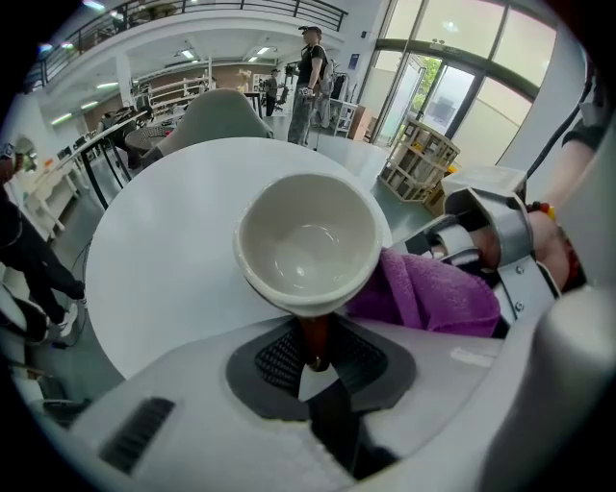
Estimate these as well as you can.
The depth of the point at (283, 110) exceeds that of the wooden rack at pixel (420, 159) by 152.8 cm.
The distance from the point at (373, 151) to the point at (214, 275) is 339.1 cm.
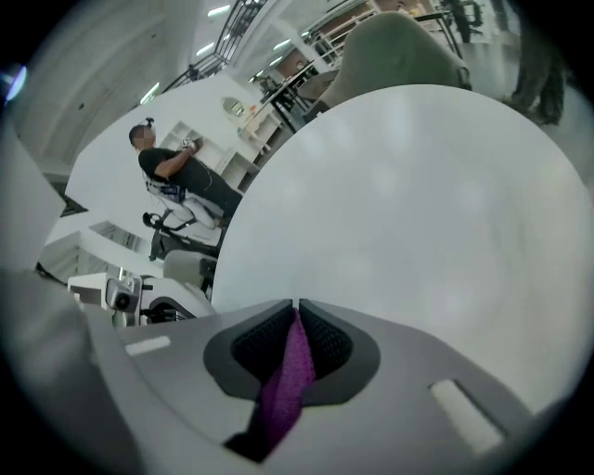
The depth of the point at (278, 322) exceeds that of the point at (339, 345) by 2.4 cm.
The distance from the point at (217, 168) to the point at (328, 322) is 286.8 cm.
